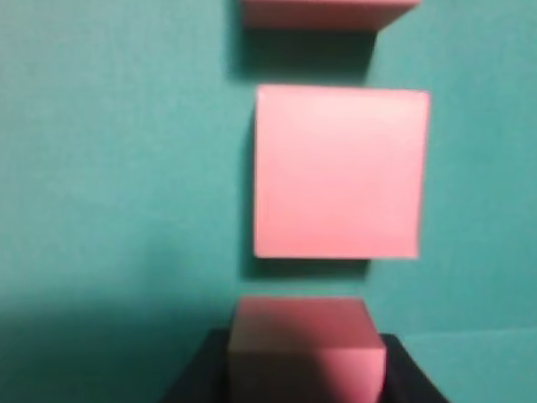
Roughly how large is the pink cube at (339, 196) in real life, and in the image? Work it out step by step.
Real size ≈ 3.0 cm
Opposite edges: (337, 258), (343, 87)
Size in pixels = √((343 − 337)² + (258 − 87)²) = 171 px
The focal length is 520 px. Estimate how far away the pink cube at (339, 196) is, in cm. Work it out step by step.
Distance = focal length × real size ÷ size in pixels = 520 × 3.0 ÷ 171 = 9.1 cm
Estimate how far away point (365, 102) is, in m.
0.089
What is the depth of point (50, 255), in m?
0.117
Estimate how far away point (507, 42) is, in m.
0.119
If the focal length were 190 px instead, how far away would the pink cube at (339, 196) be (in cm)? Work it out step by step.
Distance = focal length × real size ÷ size in pixels = 190 × 3.0 ÷ 171 = 3.3 cm
